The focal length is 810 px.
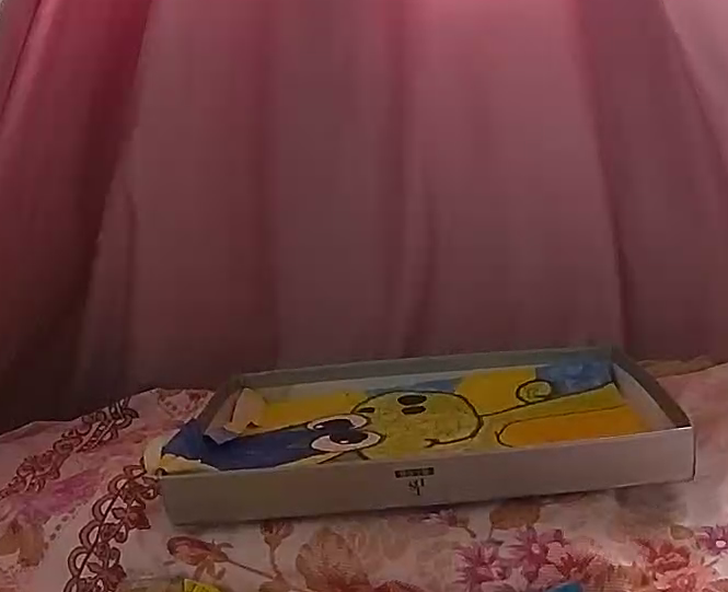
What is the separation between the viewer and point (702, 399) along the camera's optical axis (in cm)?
60.6

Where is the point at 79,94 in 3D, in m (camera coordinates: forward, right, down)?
(0.834, -0.303, -0.228)

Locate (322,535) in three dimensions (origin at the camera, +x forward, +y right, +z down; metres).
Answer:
(0.504, -0.027, 0.151)

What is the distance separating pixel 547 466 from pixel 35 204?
24.03 inches

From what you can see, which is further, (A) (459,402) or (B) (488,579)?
(A) (459,402)

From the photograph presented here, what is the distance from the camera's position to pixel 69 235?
89.2cm

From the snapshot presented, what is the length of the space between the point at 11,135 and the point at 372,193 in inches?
15.49

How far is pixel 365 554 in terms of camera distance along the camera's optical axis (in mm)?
486

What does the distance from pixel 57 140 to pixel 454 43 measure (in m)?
0.427

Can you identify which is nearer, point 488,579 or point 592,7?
point 488,579

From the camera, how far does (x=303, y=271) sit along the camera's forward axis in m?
0.936

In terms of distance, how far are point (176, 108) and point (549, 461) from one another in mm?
547

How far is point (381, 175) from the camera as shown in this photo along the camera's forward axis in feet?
2.979

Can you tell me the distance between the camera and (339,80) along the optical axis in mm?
916

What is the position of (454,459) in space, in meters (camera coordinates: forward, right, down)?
(0.498, 0.056, 0.100)

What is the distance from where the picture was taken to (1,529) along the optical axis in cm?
57.2

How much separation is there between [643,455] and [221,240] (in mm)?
538

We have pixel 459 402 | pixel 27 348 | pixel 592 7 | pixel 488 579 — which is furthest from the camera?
pixel 27 348

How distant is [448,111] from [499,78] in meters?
0.065

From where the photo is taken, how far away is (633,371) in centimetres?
67.2

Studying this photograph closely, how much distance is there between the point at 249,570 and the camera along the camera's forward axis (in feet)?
1.608

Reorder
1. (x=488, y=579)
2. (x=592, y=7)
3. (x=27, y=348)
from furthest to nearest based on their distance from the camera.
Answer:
(x=27, y=348), (x=592, y=7), (x=488, y=579)

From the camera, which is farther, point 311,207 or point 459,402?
point 311,207
